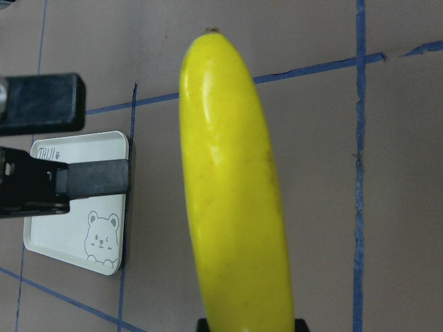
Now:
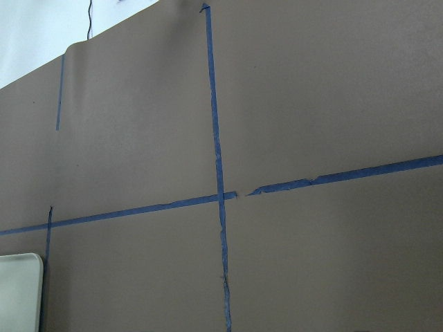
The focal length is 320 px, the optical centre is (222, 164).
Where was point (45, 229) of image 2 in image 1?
[129, 108]
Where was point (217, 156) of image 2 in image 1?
[359, 9]
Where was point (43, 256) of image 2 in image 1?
[128, 135]
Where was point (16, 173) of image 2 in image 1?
[95, 50]
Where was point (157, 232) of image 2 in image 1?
[267, 105]
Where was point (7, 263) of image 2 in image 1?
[90, 142]
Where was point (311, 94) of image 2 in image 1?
out of view
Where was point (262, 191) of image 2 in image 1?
[426, 50]
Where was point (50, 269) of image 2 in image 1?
[137, 147]
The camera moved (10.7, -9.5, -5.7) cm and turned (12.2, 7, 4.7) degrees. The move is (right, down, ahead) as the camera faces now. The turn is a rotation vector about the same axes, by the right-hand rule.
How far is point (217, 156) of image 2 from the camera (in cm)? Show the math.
In image 1: (359, 9)
Lens distortion: small
With the camera's turn undone = (359, 9) rotated by (-12.2, -7, -4.7) degrees = (298, 83)
Shift in x = 298 - 217 = 81 px
Pixels from centre = 298 - 222 = 76 px
Depth = (focal length * move right - pixels from centre * move ahead) / shift = (320 * 10.7 - 76 * (-5.7)) / 81 = (3424 - (-433.2)) / 81 = 3857.2 / 81 = 47.6 cm
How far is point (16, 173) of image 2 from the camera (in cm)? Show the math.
In image 1: (95, 50)
Lens distortion: small
With the camera's turn undone = (95, 50) rotated by (-12.2, -7, -4.7) degrees = (48, 130)
Shift in y = 130 - 173 = -43 px
Pixels from centre = 130 - 164 = -34 px
Depth = (focal length * move down - pixels from centre * move ahead) / shift = (320 * (-9.5) - (-34) * (-5.7)) / (-43) = (-3040 - 193.8) / (-43) = -3233.8 / (-43) = 75.2 cm
